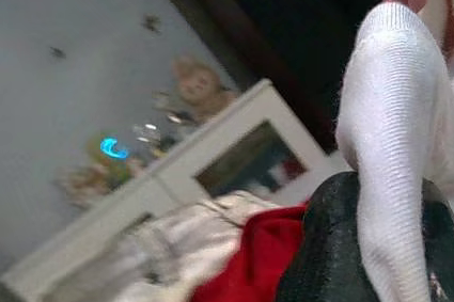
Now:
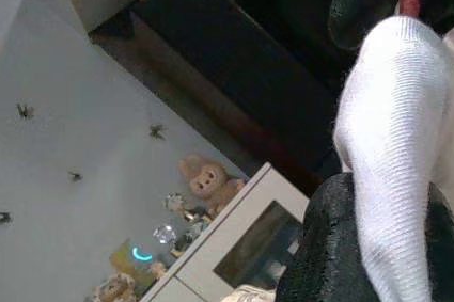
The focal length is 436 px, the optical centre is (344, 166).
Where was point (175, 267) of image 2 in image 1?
[154, 166]
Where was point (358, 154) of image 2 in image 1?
moved
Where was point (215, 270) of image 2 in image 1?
[195, 177]
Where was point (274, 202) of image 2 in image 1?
[266, 121]
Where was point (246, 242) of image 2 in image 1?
[230, 155]
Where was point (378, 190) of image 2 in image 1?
moved
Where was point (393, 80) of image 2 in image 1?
moved
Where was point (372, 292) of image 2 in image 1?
on the gripper
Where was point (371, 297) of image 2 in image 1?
on the gripper
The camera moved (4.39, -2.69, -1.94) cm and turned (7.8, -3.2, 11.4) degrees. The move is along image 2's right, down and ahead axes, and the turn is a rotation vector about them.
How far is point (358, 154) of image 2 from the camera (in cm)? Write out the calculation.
Same point in image 1: it moved, so can't triangulate
Depth by eye ≈ 6.7 cm
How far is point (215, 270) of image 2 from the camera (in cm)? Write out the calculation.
Same point in image 1: (195, 177)
Lens distortion: small
Corrected for the turn = (195, 177) rotated by (-7.8, 3.2, -11.4) degrees = (230, 263)
Disparity in x = 230 − 215 = 15 px
Pixels from centre = 230 − 344 = -114 px
Depth = (focal length × move right − pixels from centre × move ahead) / disparity = (436 × 4.39 − (-114) × (-1.94)) / 15 = (1914.04 − 221.16) / 15 = 1692.88 / 15 = 112.9 cm
